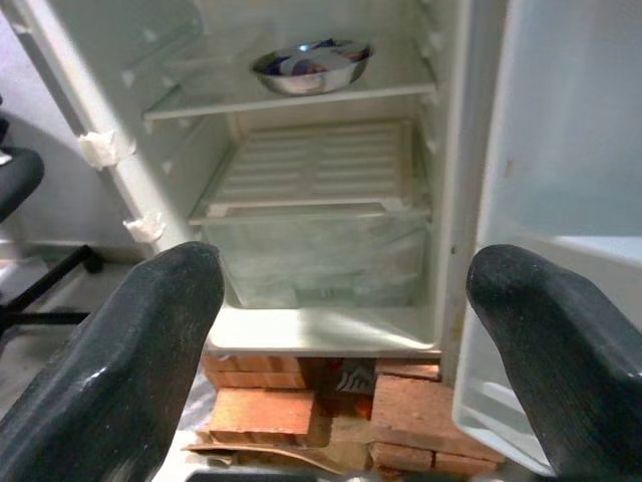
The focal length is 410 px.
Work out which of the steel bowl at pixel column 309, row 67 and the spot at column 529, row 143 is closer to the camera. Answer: The spot at column 529, row 143
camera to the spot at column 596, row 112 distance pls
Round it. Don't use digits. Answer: Ten inches
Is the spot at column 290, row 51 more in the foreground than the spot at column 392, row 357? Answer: Yes
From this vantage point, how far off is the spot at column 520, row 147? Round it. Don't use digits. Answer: Eleven inches
